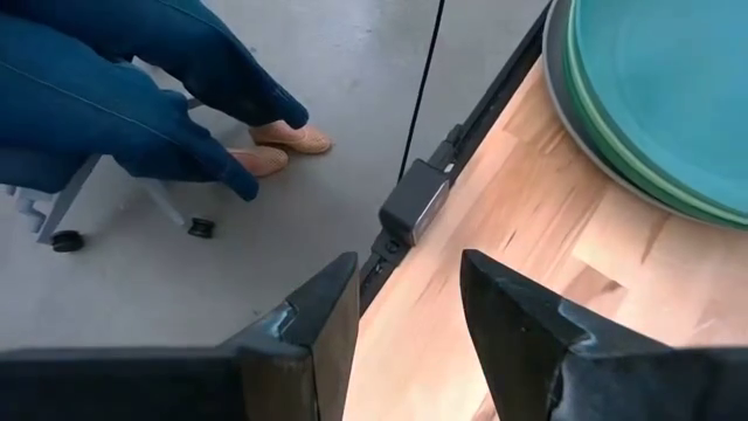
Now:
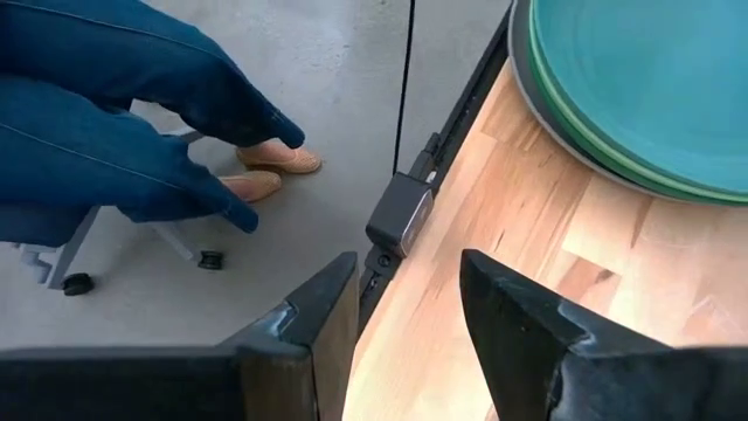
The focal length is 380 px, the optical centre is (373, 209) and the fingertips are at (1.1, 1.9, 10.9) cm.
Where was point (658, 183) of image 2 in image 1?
[678, 200]
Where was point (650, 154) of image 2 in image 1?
[674, 170]
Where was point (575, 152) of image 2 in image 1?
[597, 160]
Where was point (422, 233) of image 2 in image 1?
[434, 223]
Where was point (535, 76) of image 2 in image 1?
[568, 78]
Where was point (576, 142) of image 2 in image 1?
[600, 149]
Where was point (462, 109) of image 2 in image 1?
[486, 104]
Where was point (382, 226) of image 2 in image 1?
[396, 211]
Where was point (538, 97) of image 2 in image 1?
[567, 100]
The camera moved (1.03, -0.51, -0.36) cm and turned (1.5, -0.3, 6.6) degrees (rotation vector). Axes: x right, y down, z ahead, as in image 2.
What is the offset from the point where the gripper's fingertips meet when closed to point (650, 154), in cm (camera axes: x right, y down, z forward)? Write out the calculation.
Same point in image 1: (674, 170)
Lens distortion: small
Without the rotation = (674, 170) rotated by (-1.5, 0.3, -6.6) degrees = (670, 145)
Shift in x = 670 − 650 = 20 px
Pixels from centre = 670 − 373 = 297 px
Depth = (focal length × move right − pixels from centre × move ahead) ÷ shift = (380 × 1.03 − 297 × (-0.36)) ÷ 20 = (391.4 − (-106.92)) ÷ 20 = 498.32 ÷ 20 = 24.9 cm
Right of the camera ≈ 18.4 cm
Down from the camera ≈ -3.6 cm
From the fingertips = (right, down, depth) − fingertips = (18.4, -3.6, 24.9) − (1.1, 1.9, 10.9) = (17.3, -5.5, 14.0) cm
Between the fingers? no
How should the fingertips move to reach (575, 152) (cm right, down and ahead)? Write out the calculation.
Same point in image 1: (597, 160)
Lens distortion: small
Without the rotation = (597, 160) rotated by (-1.5, 0.3, -6.6) degrees = (592, 144)
Shift in x = 592 − 575 = 17 px
Pixels from centre = 592 − 373 = 219 px
Depth = (focal length × move right − pixels from centre × move ahead) ÷ shift = (380 × 1.03 − 219 × (-0.36)) ÷ 17 = (391.4 − (-78.84)) ÷ 17 = 470.24 ÷ 17 = 27.7 cm
Right of the camera = (x − centre x) × depth ÷ focal length = (575 − 373) × 27.7 ÷ 380 = 14.7 cm
Down from the camera = (y − centre y) × depth ÷ focal length = (152 − 209) × 27.7 ÷ 380 = -4.2 cm
From the fingertips = (right, down, depth) − fingertips = (14.7, -4.2, 27.7) − (1.1, 1.9, 10.9) = (13.6, -6.1, 16.8) cm
Between the fingers? no
